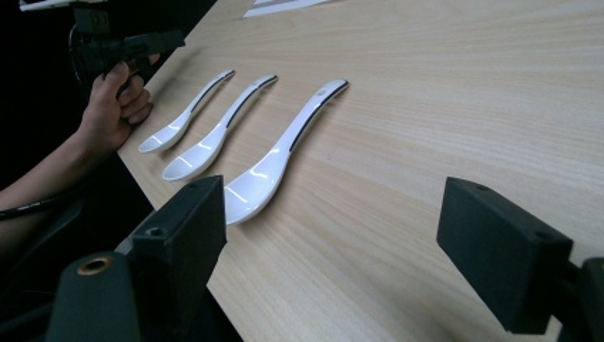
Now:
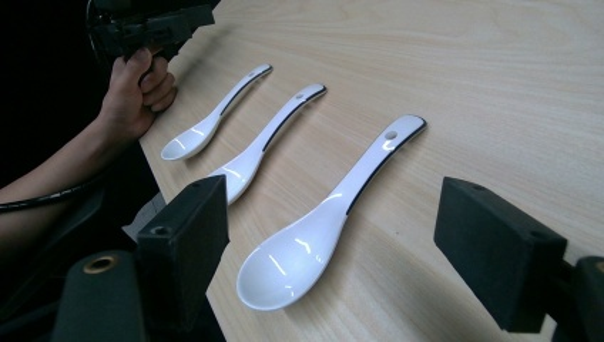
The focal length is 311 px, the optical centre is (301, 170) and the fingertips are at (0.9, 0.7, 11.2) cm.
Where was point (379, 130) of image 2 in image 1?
[315, 96]
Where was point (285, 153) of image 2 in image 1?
[246, 128]
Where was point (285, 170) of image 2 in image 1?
[246, 140]
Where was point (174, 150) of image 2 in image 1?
[150, 144]
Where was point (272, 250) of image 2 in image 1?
[234, 187]
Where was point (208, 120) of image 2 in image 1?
[181, 118]
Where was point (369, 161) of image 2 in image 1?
[304, 115]
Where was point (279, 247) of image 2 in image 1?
[240, 184]
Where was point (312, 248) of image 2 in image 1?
[267, 175]
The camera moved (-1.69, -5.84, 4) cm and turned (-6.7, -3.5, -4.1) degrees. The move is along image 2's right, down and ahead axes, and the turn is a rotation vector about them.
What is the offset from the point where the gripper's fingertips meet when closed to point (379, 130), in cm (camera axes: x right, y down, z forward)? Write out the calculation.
Match in image 1: (315, 96)
Lens distortion: small
Without the rotation = (315, 96) rotated by (6.7, 3.5, 4.1) degrees = (342, 58)
Disparity in y = 58 - 130 = -72 px
Pixels from centre = 58 - 170 = -112 px
Depth = (focal length * move down - pixels from centre * move ahead) / disparity = (311 * (-5.84) - (-112) * 4) / (-72) = (-1816.24 - (-448)) / (-72) = -1368.24 / (-72) = 19.0 cm
Right of the camera = (x - centre x) * depth / focal length = (379 - 301) * 19.0 / 311 = 4.8 cm
Down from the camera = (y - centre y) * depth / focal length = (130 - 170) * 19.0 / 311 = -2.4 cm
From the fingertips = (right, down, depth) - fingertips = (4.8, -2.4, 19.0) - (0.9, 0.7, 11.2) = (3.9, -3.1, 7.8) cm
Is that point where the fingertips would close? no
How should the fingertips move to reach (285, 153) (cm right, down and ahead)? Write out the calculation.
Match in image 1: (246, 128)
Lens distortion: small
Without the rotation = (246, 128) rotated by (6.7, 3.5, 4.1) degrees = (269, 88)
Disparity in y = 88 - 153 = -65 px
Pixels from centre = 88 - 170 = -82 px
Depth = (focal length * move down - pixels from centre * move ahead) / disparity = (311 * (-5.84) - (-82) * 4) / (-65) = (-1816.24 - (-328)) / (-65) = -1488.24 / (-65) = 22.9 cm
Right of the camera = (x - centre x) * depth / focal length = (285 - 301) * 22.9 / 311 = -1.2 cm
Down from the camera = (y - centre y) * depth / focal length = (153 - 170) * 22.9 / 311 = -1.3 cm
From the fingertips = (right, down, depth) - fingertips = (-1.2, -1.3, 22.9) - (0.9, 0.7, 11.2) = (-2.1, -2.0, 11.7) cm
Is that point where the fingertips would close? no
